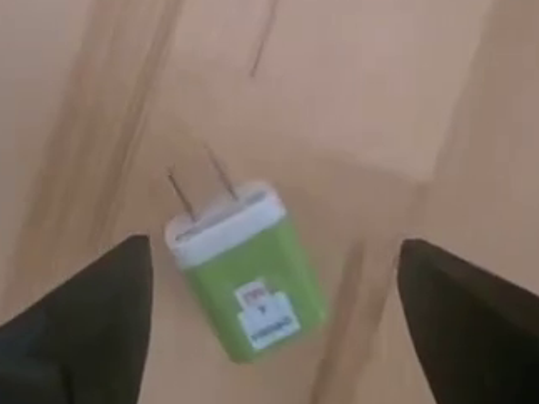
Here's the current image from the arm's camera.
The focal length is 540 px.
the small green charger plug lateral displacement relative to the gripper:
0.3 in to the left
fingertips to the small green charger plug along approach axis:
1.1 in
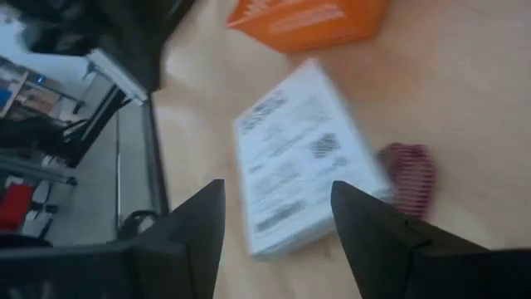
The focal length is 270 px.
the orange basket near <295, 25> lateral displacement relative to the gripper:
0.5 in to the right
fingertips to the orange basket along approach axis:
4.5 in
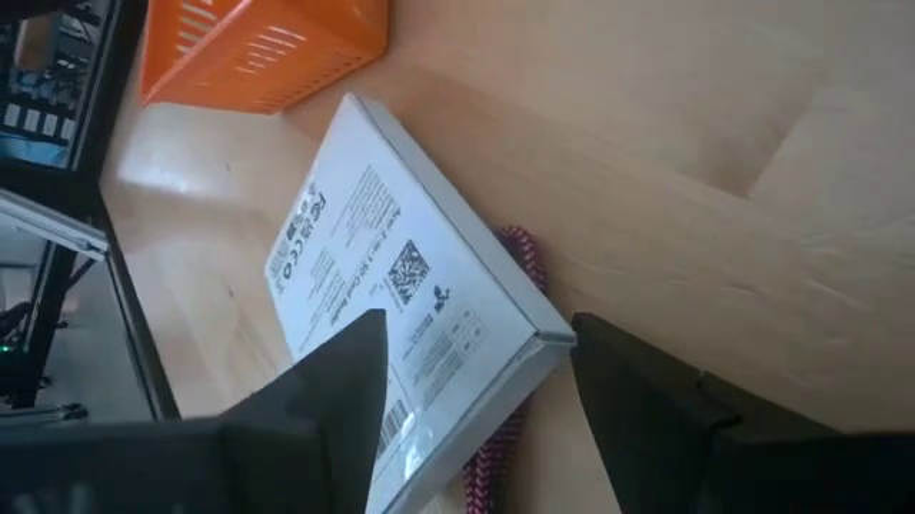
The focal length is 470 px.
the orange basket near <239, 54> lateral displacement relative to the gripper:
3.6 in to the left
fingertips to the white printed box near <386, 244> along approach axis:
1.0 in
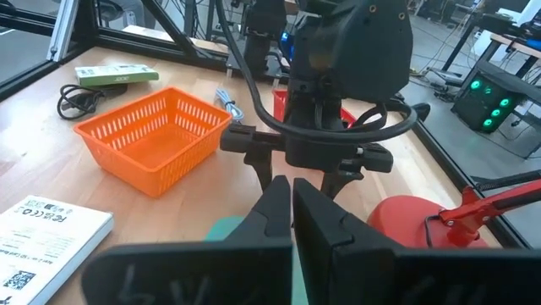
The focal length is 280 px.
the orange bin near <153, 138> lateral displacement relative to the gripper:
6.9 in to the left
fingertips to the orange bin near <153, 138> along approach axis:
10.8 in
